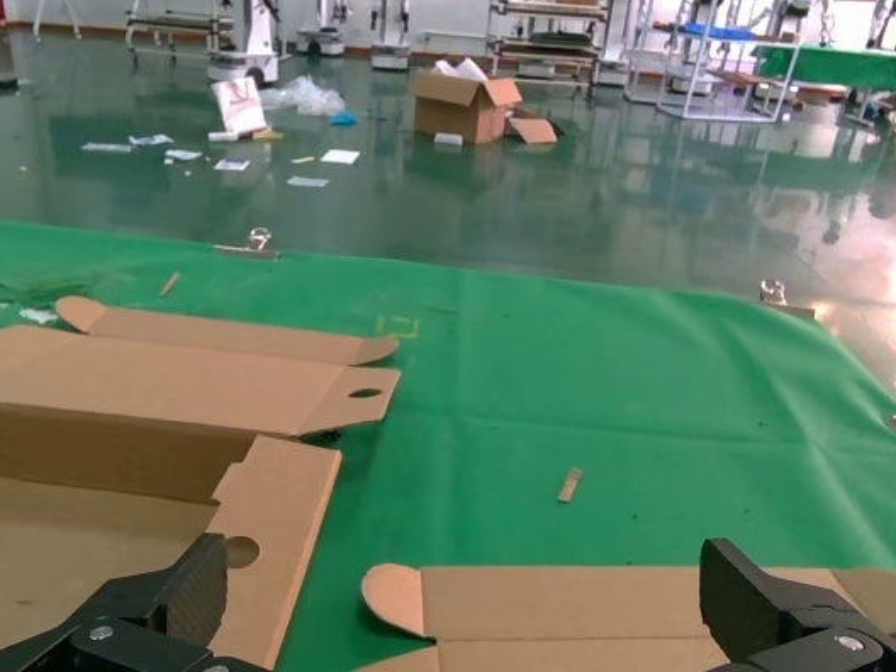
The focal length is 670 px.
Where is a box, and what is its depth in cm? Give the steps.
Position in the image: (464, 107)
Opposite edges: (416, 104), (506, 113)
Span in the image = √((506 - 416)² + (113 - 104)²) = 90 px
Physical span ≈ 56.3 cm
Depth = focal length · physical span / span in the image = 670 · 56.3 / 90 = 419.1 cm
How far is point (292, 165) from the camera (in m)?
3.505
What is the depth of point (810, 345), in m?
0.653
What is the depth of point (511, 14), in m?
5.532
